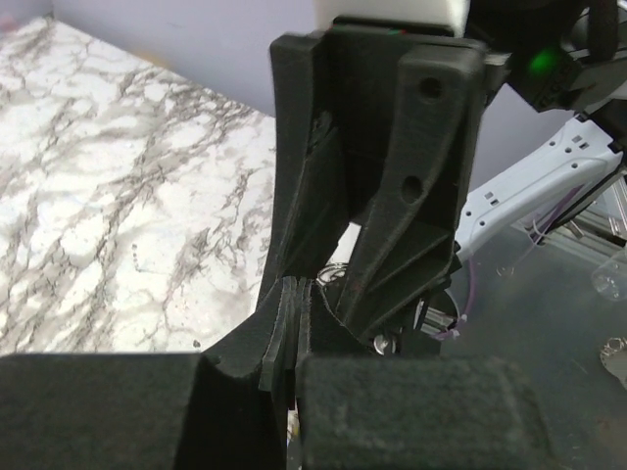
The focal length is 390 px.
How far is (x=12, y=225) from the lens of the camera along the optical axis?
1.528 ft

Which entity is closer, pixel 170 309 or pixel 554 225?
pixel 170 309

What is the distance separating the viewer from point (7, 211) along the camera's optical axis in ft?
1.56

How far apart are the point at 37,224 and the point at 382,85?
19.82 inches

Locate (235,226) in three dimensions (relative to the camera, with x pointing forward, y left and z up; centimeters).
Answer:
(55.9, 11.8, 1.9)

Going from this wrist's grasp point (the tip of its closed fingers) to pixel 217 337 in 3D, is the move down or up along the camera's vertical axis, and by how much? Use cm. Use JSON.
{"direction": "down", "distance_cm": 9.7}

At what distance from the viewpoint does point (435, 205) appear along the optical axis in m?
0.16

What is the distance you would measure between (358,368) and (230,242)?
1.713 feet

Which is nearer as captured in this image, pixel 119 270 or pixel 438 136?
pixel 438 136

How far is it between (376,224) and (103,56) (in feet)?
2.54

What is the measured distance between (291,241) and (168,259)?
1.267 feet

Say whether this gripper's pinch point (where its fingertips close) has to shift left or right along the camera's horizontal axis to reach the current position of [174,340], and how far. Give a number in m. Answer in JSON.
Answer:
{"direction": "left", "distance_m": 0.157}

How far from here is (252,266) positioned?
0.53m

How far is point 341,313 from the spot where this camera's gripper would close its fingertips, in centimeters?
1.9

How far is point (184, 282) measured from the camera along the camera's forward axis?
48.6 cm

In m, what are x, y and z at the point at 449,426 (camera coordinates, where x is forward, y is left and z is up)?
(0.030, -0.010, -0.015)

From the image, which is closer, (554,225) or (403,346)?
(403,346)

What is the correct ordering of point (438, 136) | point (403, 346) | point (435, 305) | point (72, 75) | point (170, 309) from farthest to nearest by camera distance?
point (72, 75) → point (435, 305) → point (403, 346) → point (170, 309) → point (438, 136)

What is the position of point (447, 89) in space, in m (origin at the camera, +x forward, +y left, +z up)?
(0.116, -0.040, 0.045)

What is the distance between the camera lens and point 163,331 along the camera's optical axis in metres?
0.44

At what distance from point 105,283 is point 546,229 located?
28.92 inches

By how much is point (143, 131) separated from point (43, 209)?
0.20 m

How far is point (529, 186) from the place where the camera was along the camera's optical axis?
1.356 feet

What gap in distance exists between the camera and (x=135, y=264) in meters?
0.48

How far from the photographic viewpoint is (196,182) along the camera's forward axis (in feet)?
1.93

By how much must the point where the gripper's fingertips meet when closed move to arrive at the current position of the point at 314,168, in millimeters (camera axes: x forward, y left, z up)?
(6, -6, 47)

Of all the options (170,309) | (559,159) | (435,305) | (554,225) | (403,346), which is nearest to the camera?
(559,159)
